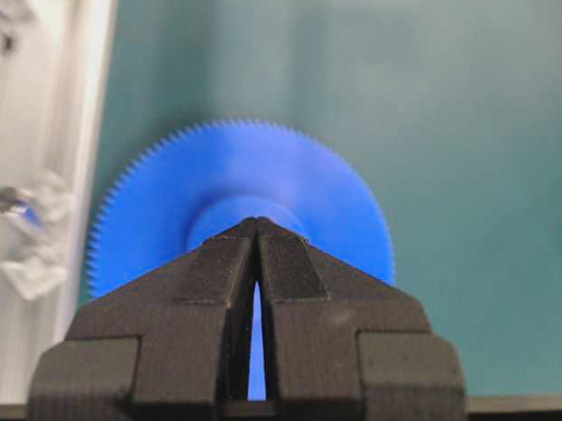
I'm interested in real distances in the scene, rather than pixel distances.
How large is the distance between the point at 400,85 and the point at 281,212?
0.397 feet

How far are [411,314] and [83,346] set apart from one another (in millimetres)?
52

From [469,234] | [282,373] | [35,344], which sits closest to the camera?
[282,373]

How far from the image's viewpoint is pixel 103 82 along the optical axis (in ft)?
1.054

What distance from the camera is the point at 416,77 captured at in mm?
362

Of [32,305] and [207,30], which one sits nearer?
[32,305]

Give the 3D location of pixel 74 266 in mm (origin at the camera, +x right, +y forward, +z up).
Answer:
(-103, 284, -28)

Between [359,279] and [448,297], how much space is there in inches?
9.18

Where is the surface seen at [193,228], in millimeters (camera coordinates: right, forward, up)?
(-45, 296, -9)

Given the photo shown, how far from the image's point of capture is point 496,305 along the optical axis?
0.329 metres

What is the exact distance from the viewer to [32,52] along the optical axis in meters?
0.300

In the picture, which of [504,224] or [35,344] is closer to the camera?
[35,344]

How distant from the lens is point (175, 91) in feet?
1.080

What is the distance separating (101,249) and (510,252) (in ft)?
0.757

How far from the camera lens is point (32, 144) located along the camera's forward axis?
11.34 inches

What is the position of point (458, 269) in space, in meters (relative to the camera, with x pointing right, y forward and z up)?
(0.102, 0.331, -0.034)

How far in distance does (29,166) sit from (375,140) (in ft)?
0.636

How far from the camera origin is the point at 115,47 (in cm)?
32.9

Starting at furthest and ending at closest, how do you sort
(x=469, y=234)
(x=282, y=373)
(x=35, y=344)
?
(x=469, y=234)
(x=35, y=344)
(x=282, y=373)

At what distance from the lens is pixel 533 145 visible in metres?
0.364

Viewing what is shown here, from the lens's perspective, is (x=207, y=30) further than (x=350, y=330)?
Yes

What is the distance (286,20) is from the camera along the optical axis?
351mm

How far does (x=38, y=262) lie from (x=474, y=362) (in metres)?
0.232
